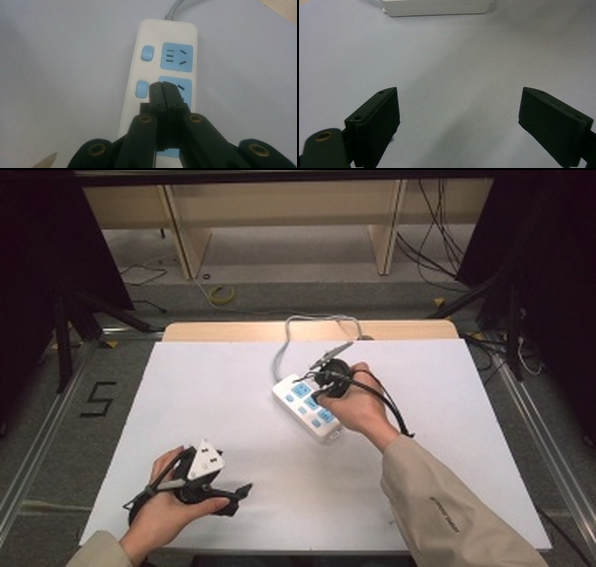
Between point (210, 108) and point (101, 20), which is at greater depth? Tell me briefly.
My answer is point (101, 20).
Between the strip at (168, 38) and point (239, 35), which is at greater depth? Tell me briefly.
My answer is point (239, 35).
Between point (236, 130) and point (262, 66), which is at greater depth? Tell me briefly.
My answer is point (262, 66).
How far back from the lens is point (136, 15)? Tell me briefly.
Estimated at 0.227 m.
distance from camera to point (227, 28)? Tell me briefly.
0.220 m.
